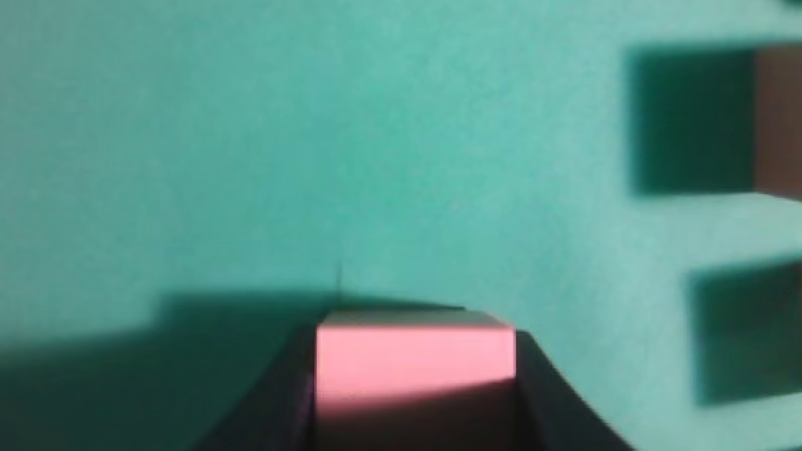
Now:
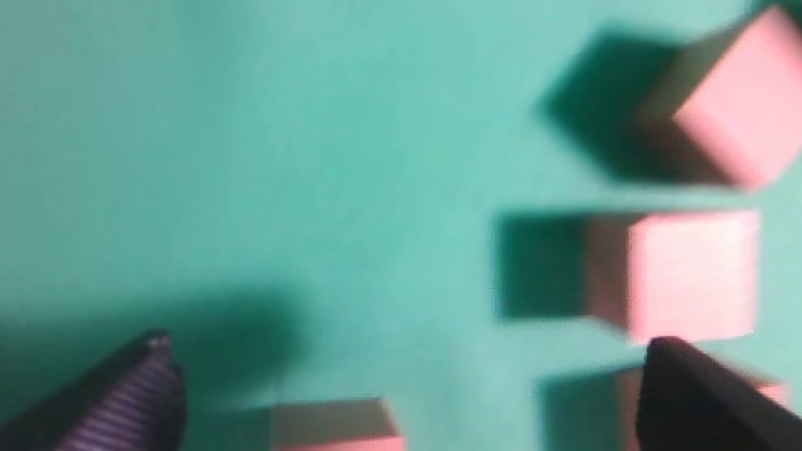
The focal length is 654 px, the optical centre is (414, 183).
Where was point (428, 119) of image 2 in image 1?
out of view
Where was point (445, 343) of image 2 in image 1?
[563, 229]
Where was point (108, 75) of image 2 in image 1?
out of view
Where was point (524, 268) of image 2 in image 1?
[669, 124]
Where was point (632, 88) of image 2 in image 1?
out of view
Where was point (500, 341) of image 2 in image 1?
[637, 225]
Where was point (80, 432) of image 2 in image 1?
on the gripper
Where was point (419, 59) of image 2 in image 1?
out of view
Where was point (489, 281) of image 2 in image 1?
[621, 144]
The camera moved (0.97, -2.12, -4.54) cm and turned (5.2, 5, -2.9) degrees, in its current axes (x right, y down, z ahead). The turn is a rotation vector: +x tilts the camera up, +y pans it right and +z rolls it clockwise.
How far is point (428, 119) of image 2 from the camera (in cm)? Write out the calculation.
Match in image 1: out of view, so can't triangulate
Estimated depth ≈ 18.0 cm
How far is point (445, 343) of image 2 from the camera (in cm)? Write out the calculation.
Match in image 1: (563, 229)
Lens distortion: small
Without the rotation = (563, 229) rotated by (-5.2, -5, 2.9) degrees = (501, 294)
Parallax in x = 501 − 445 = 56 px
Pixels from centre = 501 − 414 = 87 px
Depth = (focal length × move right − pixels from centre × move ahead) / parallax = (654 × 0.97 − 87 × (-4.54)) / 56 = (634.38 − (-394.98)) / 56 = 1029.36 / 56 = 18.4 cm
